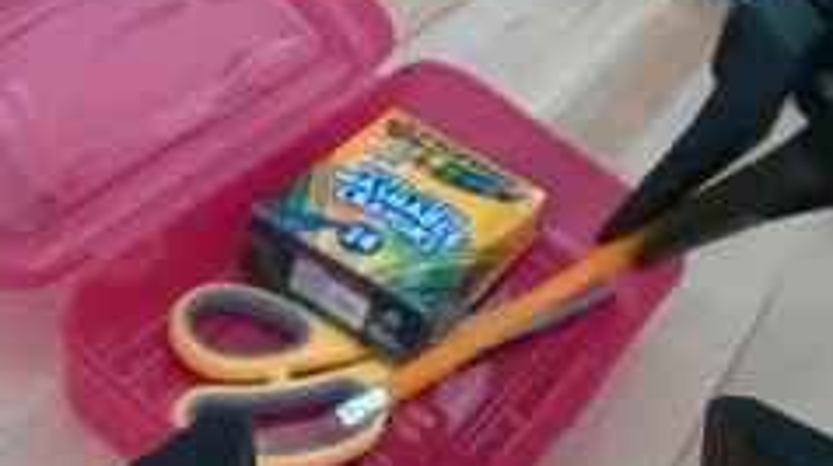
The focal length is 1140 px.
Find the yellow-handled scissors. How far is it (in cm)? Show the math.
Position in the image: (320, 369)
Endpoints: (170, 316), (368, 448)
Size in the image = √((368 - 170)² + (448 - 316)²) = 238 px
True size ≈ 7.8 cm
Depth = focal length · true size / size in the image = 1140 · 7.8 / 238 = 37.4 cm
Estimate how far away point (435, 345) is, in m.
0.39
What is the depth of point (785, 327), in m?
0.49
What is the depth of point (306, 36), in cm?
47.7
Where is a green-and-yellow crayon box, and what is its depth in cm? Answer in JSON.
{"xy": [390, 233], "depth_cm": 38.9}
